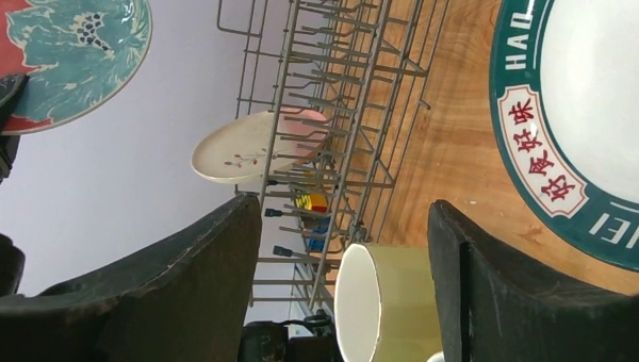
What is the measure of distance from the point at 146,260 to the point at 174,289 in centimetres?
1.2

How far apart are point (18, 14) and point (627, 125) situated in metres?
0.538

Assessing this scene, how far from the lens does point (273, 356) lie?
23.92 inches

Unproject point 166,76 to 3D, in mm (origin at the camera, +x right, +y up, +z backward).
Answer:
(-276, 192, -845)

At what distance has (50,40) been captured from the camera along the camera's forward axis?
464 mm

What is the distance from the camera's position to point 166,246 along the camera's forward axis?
0.339 ft

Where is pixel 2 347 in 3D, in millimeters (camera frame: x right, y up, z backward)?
(-33, -17, -52)

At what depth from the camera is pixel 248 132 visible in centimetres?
73.4

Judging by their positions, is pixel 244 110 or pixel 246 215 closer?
pixel 246 215

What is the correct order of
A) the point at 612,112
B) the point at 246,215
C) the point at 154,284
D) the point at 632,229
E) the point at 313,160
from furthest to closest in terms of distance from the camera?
the point at 313,160 → the point at 612,112 → the point at 632,229 → the point at 246,215 → the point at 154,284

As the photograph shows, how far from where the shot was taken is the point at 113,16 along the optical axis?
0.469 metres

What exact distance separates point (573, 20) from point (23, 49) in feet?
1.582

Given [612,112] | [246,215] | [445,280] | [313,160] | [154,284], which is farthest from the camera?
[313,160]

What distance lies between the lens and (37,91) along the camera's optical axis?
0.443 meters

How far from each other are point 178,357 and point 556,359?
2.63 inches

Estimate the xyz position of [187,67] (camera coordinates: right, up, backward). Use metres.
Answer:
(-0.240, 0.210, -0.850)

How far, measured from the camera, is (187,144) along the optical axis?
34.38 inches

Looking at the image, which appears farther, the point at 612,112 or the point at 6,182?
the point at 6,182

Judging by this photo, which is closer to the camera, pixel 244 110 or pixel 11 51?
pixel 11 51

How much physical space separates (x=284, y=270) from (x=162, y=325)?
2.941 ft

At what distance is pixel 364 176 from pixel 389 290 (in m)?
0.343

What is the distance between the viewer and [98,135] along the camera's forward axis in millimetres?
835

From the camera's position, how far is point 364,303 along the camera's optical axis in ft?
1.104
